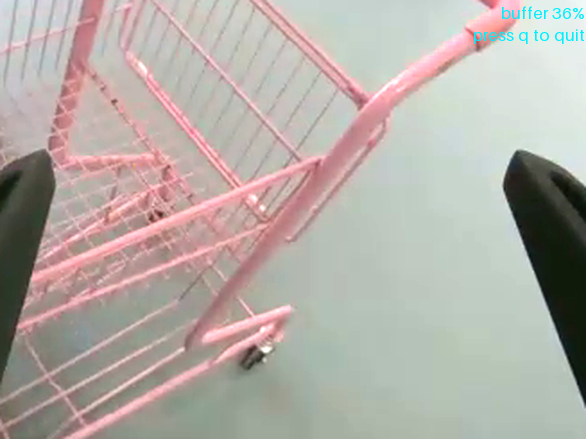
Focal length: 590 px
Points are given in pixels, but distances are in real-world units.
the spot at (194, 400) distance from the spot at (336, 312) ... 0.37 meters
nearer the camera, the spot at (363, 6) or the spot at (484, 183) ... the spot at (484, 183)
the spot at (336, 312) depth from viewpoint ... 1.31 meters
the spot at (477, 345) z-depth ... 1.39 meters
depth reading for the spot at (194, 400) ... 1.12 meters
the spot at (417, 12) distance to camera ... 2.09 meters
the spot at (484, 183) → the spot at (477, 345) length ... 0.49 meters
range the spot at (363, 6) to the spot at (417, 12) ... 0.20 meters
